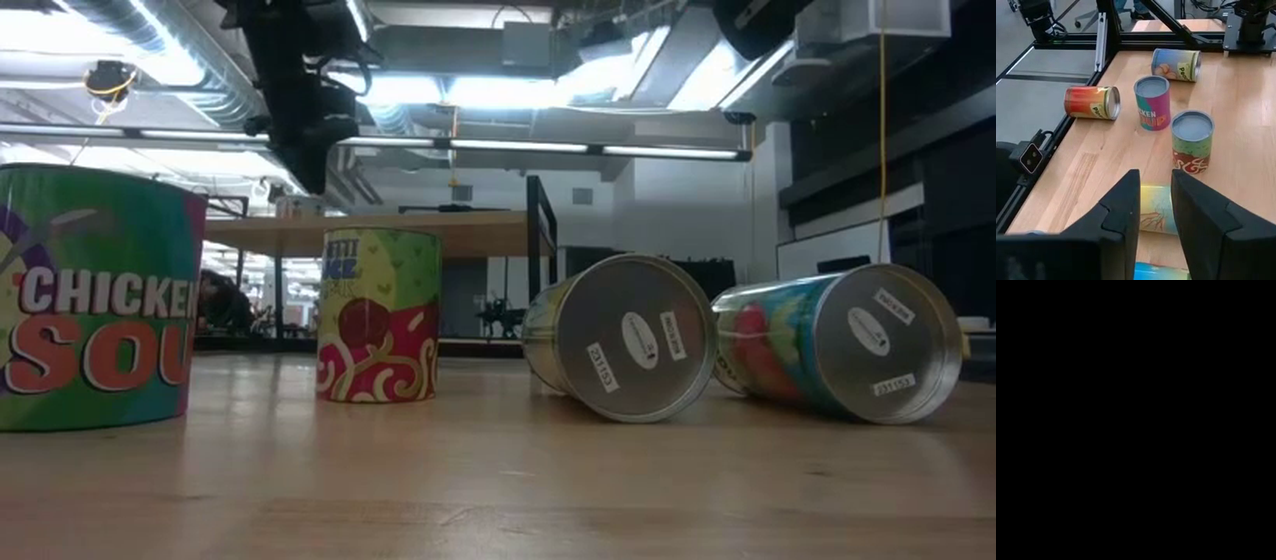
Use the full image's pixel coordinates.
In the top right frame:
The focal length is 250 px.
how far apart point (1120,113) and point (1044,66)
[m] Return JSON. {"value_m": 2.227}
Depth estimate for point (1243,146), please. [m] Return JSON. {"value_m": 0.441}
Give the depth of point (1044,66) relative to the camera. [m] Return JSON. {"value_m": 2.484}
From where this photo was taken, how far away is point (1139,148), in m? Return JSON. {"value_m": 0.474}
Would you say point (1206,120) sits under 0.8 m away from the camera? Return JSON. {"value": true}
